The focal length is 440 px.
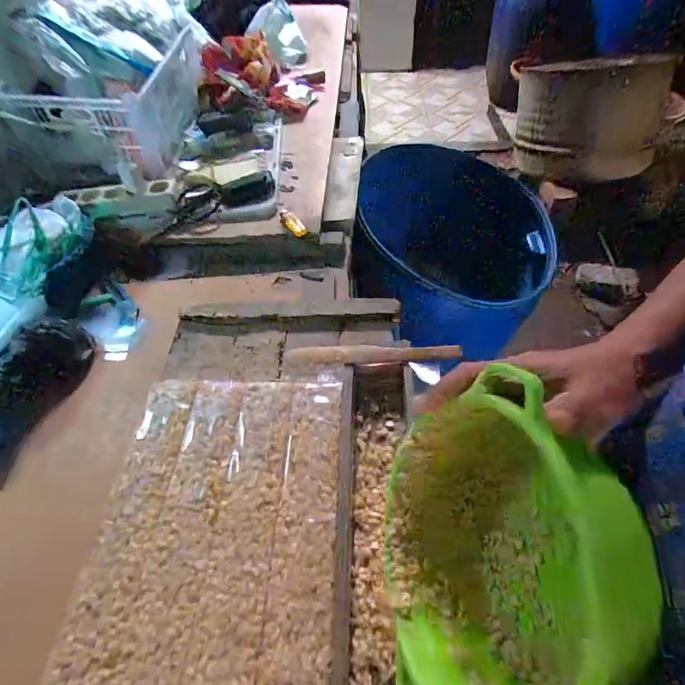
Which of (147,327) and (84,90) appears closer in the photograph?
(147,327)

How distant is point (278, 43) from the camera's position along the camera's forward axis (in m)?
1.234

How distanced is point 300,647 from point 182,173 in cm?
87.7

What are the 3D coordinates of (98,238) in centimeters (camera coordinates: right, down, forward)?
(-46.6, -20.4, 83.8)

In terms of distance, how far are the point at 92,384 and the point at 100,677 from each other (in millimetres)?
378

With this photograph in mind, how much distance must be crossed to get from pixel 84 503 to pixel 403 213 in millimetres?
784

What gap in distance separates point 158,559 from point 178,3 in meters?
1.468

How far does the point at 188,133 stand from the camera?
3.300ft

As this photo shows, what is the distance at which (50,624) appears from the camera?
0.566 metres

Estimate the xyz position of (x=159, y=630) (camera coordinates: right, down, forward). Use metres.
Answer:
(-0.165, 0.258, 0.437)

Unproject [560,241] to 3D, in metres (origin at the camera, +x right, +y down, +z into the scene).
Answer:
(0.495, -0.231, 0.960)

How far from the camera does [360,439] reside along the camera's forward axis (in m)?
0.551

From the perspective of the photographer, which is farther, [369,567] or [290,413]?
[290,413]

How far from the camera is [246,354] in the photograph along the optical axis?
2.130 ft

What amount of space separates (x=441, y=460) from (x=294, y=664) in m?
0.214

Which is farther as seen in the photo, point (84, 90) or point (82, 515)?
point (84, 90)

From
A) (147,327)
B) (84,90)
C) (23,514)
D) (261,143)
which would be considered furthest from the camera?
(261,143)

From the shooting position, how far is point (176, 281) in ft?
2.598

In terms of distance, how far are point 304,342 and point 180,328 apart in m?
0.190

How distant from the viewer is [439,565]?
0.401 meters

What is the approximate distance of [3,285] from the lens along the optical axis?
2.362 feet

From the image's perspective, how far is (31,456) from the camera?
24.74 inches

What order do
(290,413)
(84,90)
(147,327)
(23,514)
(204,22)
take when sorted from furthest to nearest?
(204,22) → (84,90) → (147,327) → (23,514) → (290,413)
